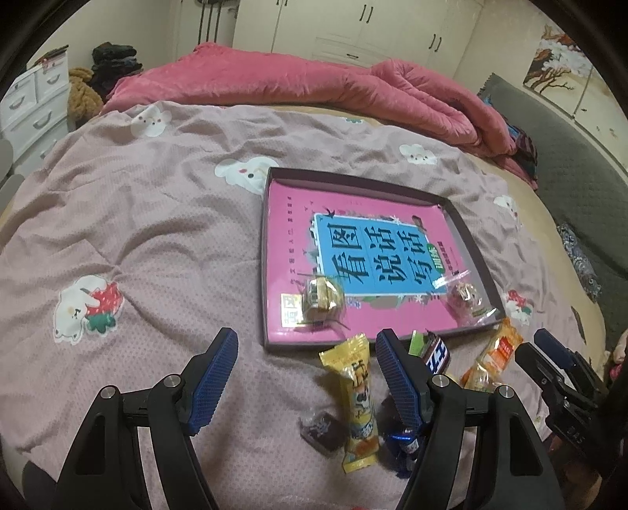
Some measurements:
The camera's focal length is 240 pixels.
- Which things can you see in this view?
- I can see a shallow dark-edged box, several wrapped snacks, black grippers with blue pads, a bed with a pink quilt, white drawers and cabinets, and a picture on the wall.
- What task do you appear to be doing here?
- Sorting wrapped snacks into a box.
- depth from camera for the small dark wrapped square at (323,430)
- 15.2 centimeters
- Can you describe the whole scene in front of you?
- A shallow box with a pink and blue printed surface lies on a bed with a pinkish-grey cover, with two wrapped items on it and several more snacks scattered nearby. Black grippers with blue pads reach in from the bottom and right. Behind them are a bunched pink quilt, white cabinets and a grey headboard.
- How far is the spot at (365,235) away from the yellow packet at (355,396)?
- 19.9 centimeters
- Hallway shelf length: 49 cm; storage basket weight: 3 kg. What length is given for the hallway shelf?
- The hallway shelf is given as 49 cm long.
